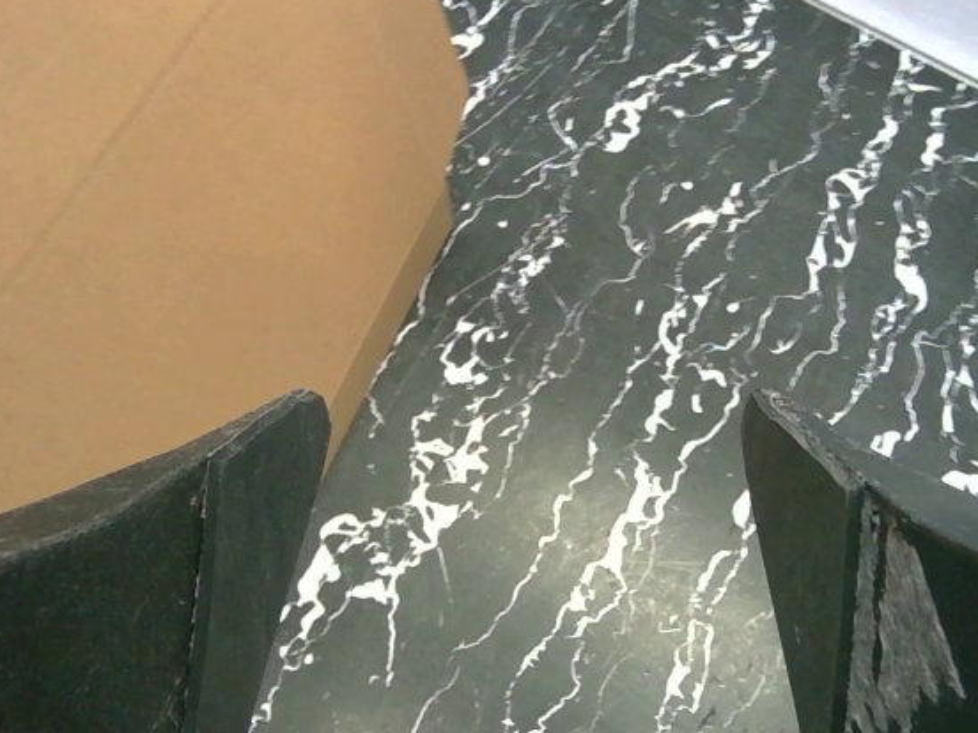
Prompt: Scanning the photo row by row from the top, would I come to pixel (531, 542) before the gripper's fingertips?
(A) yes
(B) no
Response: B

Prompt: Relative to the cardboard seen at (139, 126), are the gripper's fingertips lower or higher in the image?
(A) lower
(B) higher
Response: A

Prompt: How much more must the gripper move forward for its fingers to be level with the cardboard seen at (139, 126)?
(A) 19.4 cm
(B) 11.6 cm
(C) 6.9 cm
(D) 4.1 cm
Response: B

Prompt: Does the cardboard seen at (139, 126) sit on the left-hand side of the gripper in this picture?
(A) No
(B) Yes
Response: B

